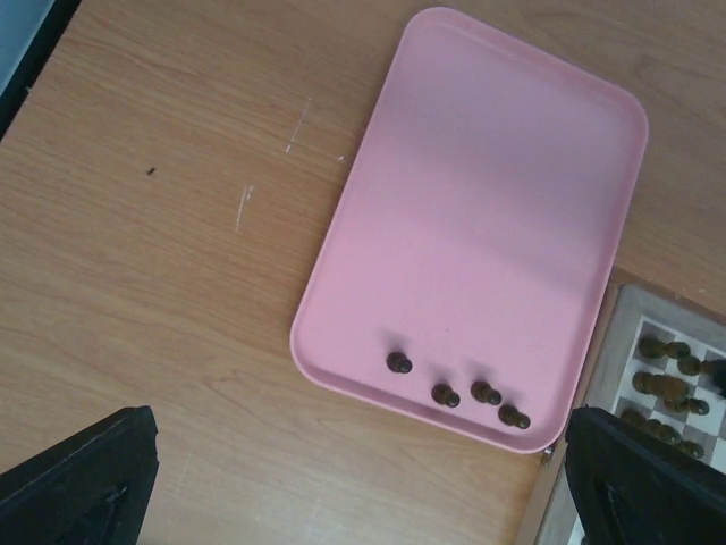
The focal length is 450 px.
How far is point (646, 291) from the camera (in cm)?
34.3
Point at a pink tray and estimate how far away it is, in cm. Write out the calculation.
Location: (467, 254)
Endpoints: (413, 415), (546, 54)
Apparent span = sqrt((546 - 413)^2 + (415 - 54)^2) = 385 px
Actual span ≈ 30.9 cm
Distance = focal length * actual span / apparent span = 450 * 30.9 / 385 = 36.1 cm
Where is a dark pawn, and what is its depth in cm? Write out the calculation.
Location: (482, 392)
Endpoints: (473, 383), (497, 404)
Apparent span = sqrt((497 - 473)^2 + (404 - 383)^2) = 32 px
Actual span ≈ 2.2 cm
Distance = focal length * actual span / apparent span = 450 * 2.2 / 32 = 30.9 cm
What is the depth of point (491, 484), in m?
0.337
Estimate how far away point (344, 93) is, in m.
0.342
